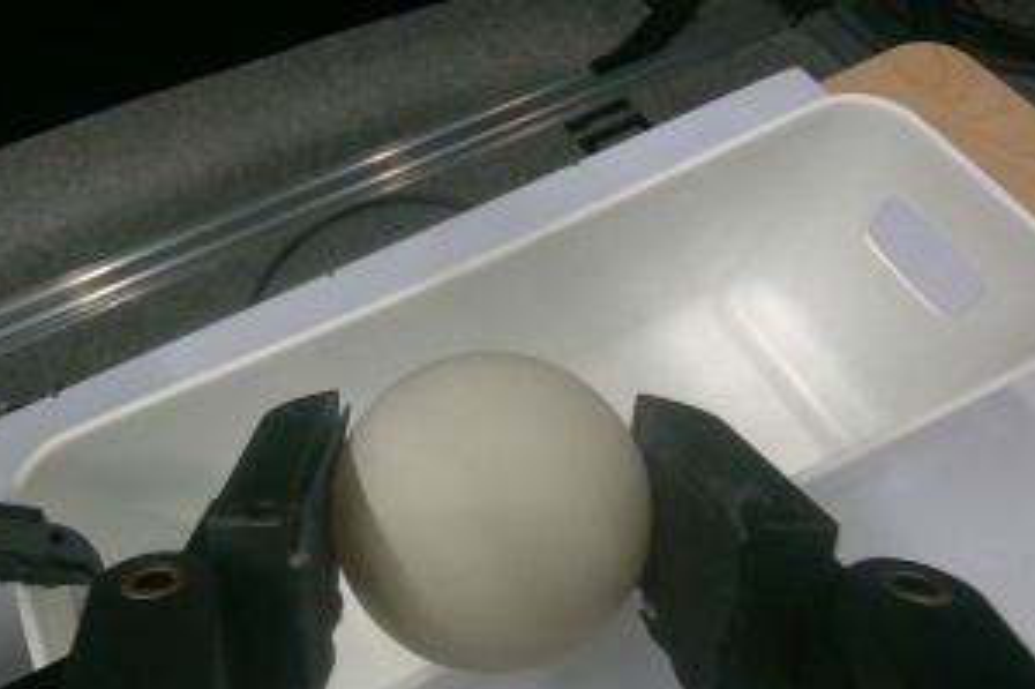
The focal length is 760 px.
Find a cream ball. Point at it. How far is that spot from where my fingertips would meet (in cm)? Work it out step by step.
Where the fingertips would meet: pixel (470, 458), depth ≈ 11.2 cm
Cream ball: pixel (486, 510), depth ≈ 8.3 cm
Forward = object depth - fingertip depth = 8.3 - 11.2 = -2.9 cm
Right of the fingertips ≈ 0.0 cm
Down from the fingertips ≈ 0.4 cm
Distance = √(forward² + right² + down²) = √((-2.9)² + 0.0² + 0.4²) = 2.9 cm
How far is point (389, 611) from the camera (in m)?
0.089
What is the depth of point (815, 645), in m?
0.072
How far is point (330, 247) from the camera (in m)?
1.217
